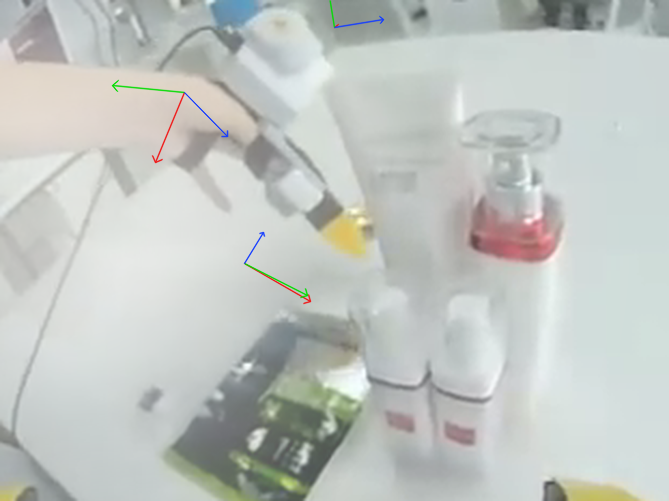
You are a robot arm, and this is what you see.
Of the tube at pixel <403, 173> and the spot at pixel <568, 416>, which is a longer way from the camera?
spot at pixel <568, 416>
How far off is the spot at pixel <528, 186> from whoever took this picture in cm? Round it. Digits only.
17
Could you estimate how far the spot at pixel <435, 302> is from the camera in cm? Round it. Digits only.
17
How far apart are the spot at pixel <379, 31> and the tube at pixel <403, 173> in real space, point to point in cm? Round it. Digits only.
206
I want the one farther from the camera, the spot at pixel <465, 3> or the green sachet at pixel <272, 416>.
spot at pixel <465, 3>
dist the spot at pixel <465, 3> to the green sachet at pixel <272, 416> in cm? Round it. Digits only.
237
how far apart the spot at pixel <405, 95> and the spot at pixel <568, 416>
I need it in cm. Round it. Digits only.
20
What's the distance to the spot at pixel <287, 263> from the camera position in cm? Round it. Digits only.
43
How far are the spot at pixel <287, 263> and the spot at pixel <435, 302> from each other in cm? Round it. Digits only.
27
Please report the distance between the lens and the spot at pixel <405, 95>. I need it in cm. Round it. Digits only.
18
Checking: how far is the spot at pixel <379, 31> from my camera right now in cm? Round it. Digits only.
198
